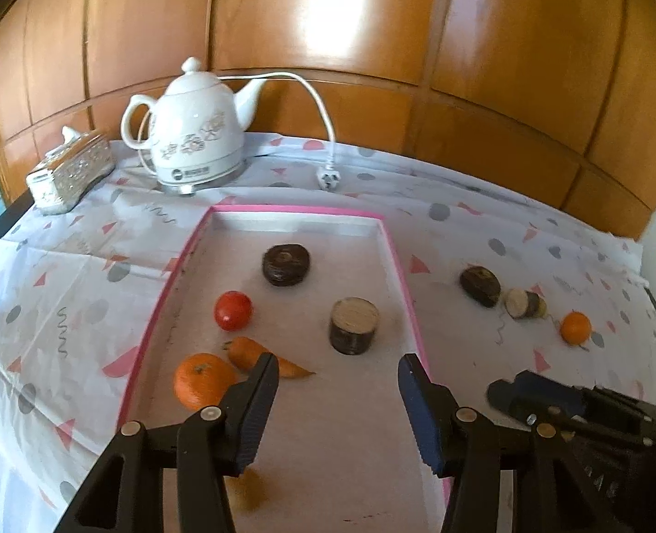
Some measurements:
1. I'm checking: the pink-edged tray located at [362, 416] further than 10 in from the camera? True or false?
False
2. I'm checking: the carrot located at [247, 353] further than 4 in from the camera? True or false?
True
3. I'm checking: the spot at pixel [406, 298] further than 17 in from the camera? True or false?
False
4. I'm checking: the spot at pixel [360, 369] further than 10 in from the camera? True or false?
False
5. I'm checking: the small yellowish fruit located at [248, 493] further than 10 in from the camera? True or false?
False
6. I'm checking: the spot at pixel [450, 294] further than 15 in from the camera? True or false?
False
